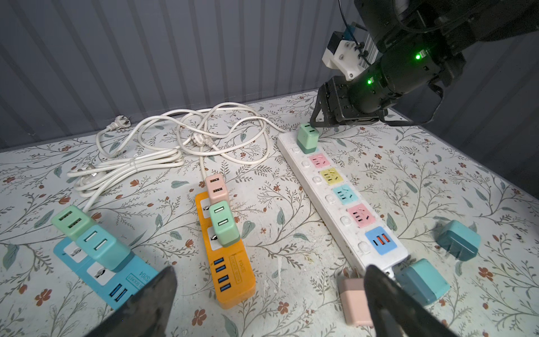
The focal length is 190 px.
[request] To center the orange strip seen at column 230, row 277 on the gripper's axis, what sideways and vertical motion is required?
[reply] Left: 4.7 cm, then down: 13.2 cm
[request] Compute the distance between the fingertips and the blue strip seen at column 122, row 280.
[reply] 23.3 cm
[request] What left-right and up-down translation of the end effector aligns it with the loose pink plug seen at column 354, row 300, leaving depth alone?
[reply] Right: 10.8 cm, then down: 15.8 cm
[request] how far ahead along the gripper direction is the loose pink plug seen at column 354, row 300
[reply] 8.0 cm
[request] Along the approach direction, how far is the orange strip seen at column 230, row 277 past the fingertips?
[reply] 9.4 cm
